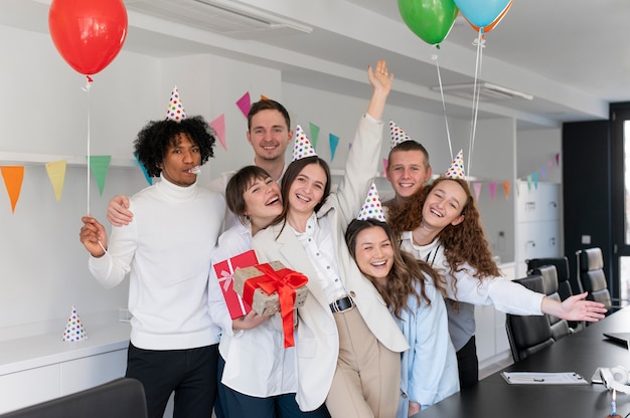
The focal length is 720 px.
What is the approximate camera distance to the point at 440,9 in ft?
9.55

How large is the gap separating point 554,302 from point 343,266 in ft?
2.50

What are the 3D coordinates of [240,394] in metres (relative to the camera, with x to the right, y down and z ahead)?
(-0.26, 0.66, 2.55)

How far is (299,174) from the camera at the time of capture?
2527 millimetres

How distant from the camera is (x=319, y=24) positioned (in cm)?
357

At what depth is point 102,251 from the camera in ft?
8.11

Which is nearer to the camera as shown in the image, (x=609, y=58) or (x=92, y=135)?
(x=92, y=135)

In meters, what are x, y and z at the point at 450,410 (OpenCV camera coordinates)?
(0.40, 0.59, 2.12)

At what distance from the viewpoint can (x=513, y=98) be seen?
6180 millimetres

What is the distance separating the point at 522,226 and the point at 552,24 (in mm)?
3421

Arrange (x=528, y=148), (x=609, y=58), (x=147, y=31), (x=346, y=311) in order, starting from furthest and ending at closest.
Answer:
(x=528, y=148)
(x=609, y=58)
(x=147, y=31)
(x=346, y=311)

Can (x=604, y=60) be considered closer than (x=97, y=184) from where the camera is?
No

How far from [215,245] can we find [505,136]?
5.03m

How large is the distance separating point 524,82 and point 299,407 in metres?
4.22

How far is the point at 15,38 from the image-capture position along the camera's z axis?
127 inches

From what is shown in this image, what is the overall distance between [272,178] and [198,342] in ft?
2.19

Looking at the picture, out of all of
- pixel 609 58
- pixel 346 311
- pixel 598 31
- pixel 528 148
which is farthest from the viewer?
pixel 528 148

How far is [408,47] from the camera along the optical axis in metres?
4.34

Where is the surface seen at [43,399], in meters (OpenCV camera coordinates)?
(-1.04, 0.73, 2.78)

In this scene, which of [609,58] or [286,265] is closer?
[286,265]

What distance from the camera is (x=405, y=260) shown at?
2.63 metres

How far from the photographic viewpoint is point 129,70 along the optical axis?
375cm

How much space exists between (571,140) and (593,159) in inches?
13.0
